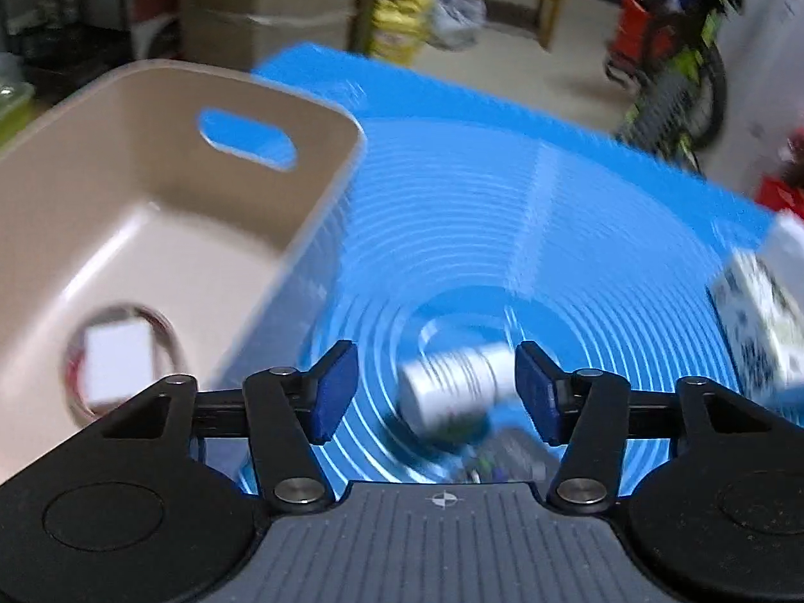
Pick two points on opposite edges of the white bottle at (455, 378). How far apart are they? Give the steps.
True size ~ 4.1 cm
Edges: (451, 351), (463, 426)
Size in pixels = sqrt((463 - 451)**2 + (426 - 351)**2) = 76 px
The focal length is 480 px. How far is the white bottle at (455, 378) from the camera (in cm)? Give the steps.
Depth = focal length * true size / size in pixels = 480 * 4.1 / 76 = 25.9 cm
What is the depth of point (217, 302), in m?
0.301
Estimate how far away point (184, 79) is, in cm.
27.8
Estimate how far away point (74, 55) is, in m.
0.726
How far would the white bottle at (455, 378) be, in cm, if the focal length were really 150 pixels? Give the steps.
Depth = focal length * true size / size in pixels = 150 * 4.1 / 76 = 8.1 cm
